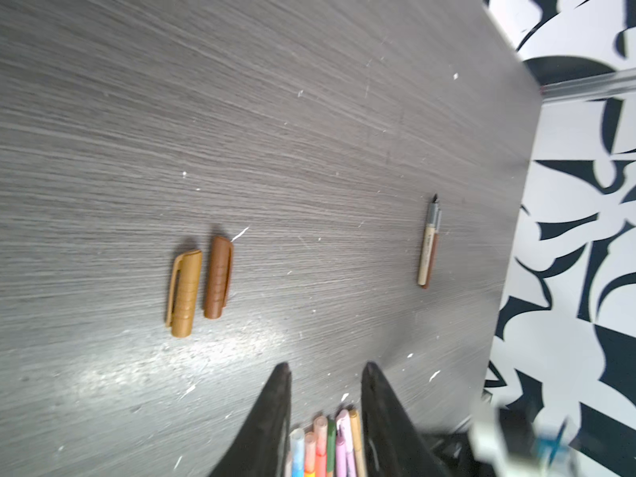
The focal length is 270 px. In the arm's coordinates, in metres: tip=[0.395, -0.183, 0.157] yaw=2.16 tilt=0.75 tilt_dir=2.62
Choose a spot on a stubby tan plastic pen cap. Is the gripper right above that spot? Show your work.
Stubby tan plastic pen cap: at (181, 302)
Going straight down, the gripper lands at: (206, 280)
Gap right in the picture: about -0.017 m
Gap up in the picture: about -0.010 m
Picture right, in the arm's axes = (cos(yaw), sin(yaw)) = (cos(2.16), sin(2.16)) = (-0.556, 0.831)
Picture up, in the arm's axes = (-sin(yaw), cos(yaw)) = (-0.831, -0.556)
Move = gap right * picture right + gap up * picture up = -0.017 * (-0.556, 0.831) + (-0.010) * (-0.831, -0.556) = (0.018, -0.009) m
Goal = tip + move = (0.395, -0.183) + (0.018, -0.009) = (0.413, -0.192) m
Distance to move = sqrt(0.018^2 + (-0.009)^2) = 0.02012 m
Lined up (within 0.02 m)? 0.02012 >= 0.02, so no
